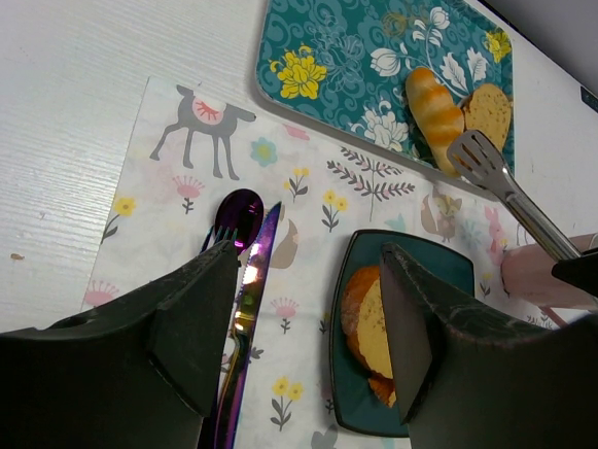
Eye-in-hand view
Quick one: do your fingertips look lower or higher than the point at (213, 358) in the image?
Higher
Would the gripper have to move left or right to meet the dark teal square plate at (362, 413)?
Right
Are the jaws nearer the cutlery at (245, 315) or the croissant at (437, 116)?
The cutlery
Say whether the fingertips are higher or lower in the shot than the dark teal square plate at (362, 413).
Higher
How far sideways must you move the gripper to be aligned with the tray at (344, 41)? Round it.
0.03 m to the right
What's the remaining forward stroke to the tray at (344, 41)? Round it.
0.33 m
